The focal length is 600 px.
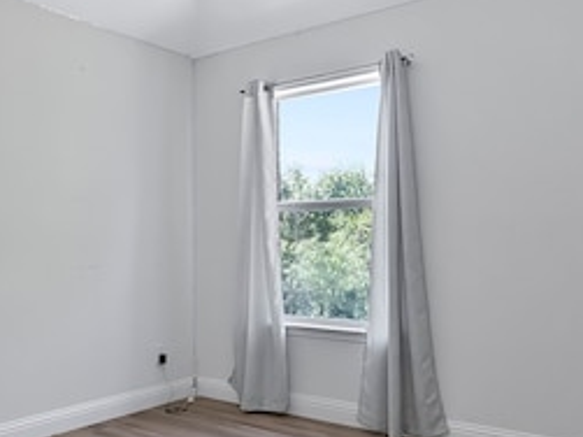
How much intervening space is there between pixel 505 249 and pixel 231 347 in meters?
1.95

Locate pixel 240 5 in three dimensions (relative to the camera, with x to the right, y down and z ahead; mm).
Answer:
(-353, -1377, 3969)

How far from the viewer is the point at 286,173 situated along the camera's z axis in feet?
13.6

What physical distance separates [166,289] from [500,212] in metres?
2.25

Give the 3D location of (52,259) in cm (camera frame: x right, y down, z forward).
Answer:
(-143, 24, 345)

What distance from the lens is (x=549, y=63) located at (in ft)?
10.4

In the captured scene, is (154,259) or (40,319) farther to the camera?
(154,259)

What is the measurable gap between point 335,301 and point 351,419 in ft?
2.42

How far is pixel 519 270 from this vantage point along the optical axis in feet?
10.5

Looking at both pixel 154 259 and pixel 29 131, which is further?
pixel 154 259

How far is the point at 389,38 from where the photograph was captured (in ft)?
11.9

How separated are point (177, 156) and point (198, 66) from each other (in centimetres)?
71

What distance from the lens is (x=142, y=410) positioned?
3.93 m

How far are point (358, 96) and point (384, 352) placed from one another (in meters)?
1.59

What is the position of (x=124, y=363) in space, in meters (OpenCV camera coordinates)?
(-1.11, 0.96, 3.85)

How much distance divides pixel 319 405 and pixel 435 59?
2.18 m

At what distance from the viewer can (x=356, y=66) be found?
3746mm

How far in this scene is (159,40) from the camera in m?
4.16

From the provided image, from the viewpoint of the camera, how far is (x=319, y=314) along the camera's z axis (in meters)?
4.00

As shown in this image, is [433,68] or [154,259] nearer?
[433,68]

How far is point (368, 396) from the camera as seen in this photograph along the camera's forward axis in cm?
352
